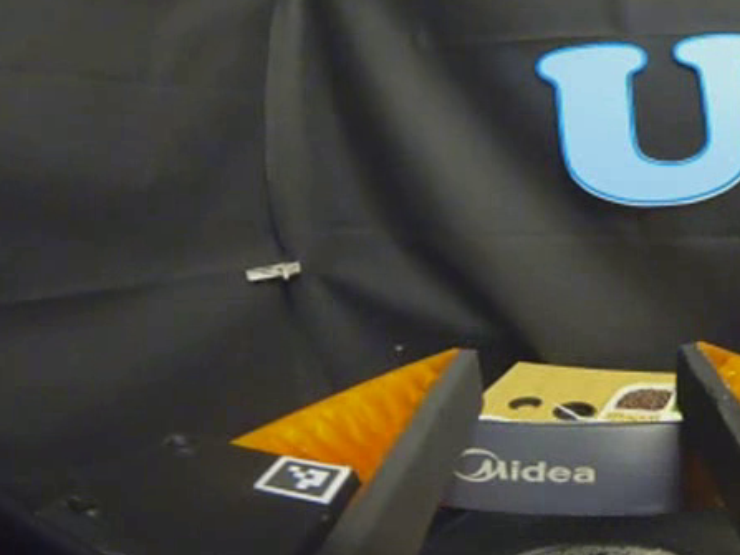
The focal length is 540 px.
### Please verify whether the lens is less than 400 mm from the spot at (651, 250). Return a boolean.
false

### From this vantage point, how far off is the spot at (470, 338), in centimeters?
Roughly 97.4 cm from the viewpoint.

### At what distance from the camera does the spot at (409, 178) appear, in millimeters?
Roughly 890 mm from the viewpoint.

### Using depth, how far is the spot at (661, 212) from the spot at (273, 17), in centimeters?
Looks like 85.1 cm.

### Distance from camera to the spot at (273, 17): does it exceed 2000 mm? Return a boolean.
false

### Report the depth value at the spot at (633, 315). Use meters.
It's roughly 0.775 m from the lens.

